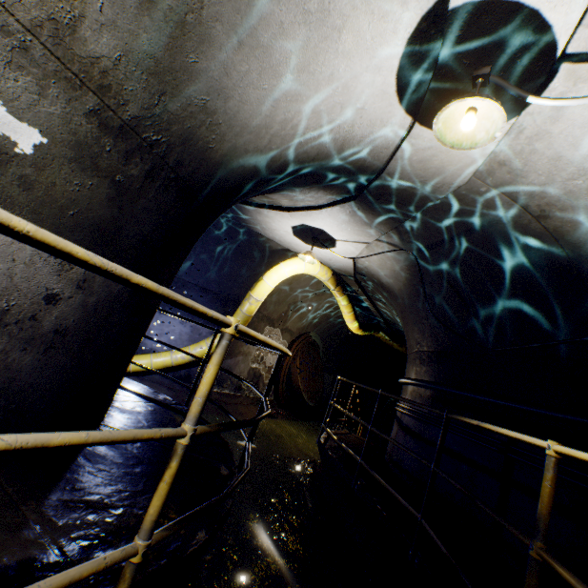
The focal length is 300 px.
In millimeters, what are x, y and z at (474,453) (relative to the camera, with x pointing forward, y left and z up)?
(4132, -2430, -2153)

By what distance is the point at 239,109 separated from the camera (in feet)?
8.25

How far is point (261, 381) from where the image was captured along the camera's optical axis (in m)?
10.2

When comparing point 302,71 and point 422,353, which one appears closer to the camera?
point 302,71

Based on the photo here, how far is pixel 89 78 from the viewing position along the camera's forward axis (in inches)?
71.1

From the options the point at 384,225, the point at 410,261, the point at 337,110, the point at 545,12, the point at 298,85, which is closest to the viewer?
the point at 545,12

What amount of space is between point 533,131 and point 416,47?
51.7 inches

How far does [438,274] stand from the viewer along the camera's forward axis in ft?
16.8

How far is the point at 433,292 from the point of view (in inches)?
211

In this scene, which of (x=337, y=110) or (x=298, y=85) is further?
(x=337, y=110)

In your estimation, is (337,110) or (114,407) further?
(114,407)

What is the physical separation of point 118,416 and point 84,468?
3.97ft

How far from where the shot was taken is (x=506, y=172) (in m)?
3.24

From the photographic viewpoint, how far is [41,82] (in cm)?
166

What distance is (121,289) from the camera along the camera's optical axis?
7.89ft

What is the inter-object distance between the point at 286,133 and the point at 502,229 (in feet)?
9.33

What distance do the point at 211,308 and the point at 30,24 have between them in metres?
7.23

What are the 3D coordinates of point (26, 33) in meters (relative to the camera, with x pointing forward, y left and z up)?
(1.55, 1.36, 1.32)

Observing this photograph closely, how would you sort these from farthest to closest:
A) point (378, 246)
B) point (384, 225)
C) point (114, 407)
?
point (378, 246), point (384, 225), point (114, 407)

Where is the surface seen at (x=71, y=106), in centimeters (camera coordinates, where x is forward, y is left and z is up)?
(180, 131, 111)

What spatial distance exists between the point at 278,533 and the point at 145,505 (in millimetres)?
2920

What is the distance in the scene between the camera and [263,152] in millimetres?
3044

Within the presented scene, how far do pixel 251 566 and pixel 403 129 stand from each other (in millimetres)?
4938
